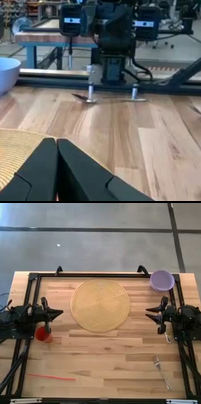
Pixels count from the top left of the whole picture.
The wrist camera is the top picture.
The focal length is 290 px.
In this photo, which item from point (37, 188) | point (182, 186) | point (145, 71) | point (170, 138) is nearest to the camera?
point (37, 188)

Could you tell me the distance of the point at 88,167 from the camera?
0.081 metres

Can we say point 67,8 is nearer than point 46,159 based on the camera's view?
No

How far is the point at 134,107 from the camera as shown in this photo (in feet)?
2.232

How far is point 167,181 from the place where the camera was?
1.396ft

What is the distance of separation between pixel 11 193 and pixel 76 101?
2.104 feet

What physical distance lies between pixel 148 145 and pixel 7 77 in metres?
0.369

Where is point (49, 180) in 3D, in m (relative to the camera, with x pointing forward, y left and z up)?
(0.070, 0.013, -0.020)

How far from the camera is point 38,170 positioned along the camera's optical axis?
7.5 cm

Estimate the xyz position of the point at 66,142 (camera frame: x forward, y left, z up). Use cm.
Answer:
(10.1, 1.2, -1.5)

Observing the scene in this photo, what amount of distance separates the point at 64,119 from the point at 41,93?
17.4cm

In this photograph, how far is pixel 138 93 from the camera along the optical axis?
775mm

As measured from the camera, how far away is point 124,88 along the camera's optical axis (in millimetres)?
762

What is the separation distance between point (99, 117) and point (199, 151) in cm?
19.5

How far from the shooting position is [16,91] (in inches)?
29.23

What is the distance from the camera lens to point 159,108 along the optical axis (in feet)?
2.244

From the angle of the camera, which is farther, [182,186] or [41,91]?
[41,91]

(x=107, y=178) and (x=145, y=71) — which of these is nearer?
(x=107, y=178)

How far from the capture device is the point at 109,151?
0.486m

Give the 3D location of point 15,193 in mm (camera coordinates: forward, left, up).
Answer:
(61, 19, -21)

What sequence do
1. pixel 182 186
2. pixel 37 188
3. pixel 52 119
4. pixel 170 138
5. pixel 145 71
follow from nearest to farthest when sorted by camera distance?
1. pixel 37 188
2. pixel 182 186
3. pixel 170 138
4. pixel 52 119
5. pixel 145 71
